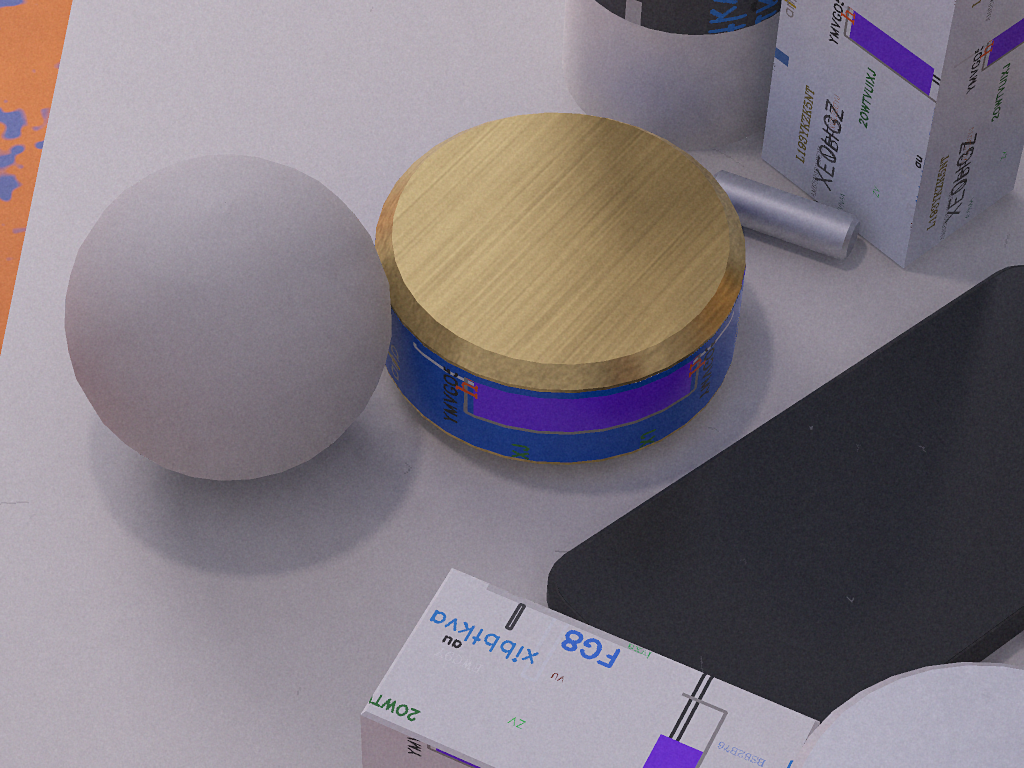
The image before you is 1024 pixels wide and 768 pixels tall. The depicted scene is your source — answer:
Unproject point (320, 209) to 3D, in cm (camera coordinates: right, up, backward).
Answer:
(-4.1, 3.7, -60.5)

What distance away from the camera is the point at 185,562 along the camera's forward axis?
62.5 centimetres

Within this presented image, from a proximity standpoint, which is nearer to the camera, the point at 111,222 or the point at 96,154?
the point at 111,222

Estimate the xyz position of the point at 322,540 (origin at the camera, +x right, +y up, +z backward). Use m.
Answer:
(-0.042, -0.035, -0.629)

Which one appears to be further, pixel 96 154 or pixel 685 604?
pixel 96 154

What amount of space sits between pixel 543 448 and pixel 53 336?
12.2 centimetres

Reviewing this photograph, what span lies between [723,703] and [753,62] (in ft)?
0.674

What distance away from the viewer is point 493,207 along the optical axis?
64.6 centimetres

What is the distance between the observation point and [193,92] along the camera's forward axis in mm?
716

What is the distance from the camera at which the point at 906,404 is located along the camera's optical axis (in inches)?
25.46

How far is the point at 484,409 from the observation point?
2.063ft

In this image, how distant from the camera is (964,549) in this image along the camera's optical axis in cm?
62.1

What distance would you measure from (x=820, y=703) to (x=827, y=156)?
0.151 metres

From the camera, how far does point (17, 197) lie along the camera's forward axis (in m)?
0.693

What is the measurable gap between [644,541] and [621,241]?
70 millimetres

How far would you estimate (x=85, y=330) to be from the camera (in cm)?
60.1

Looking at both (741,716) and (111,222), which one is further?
(111,222)
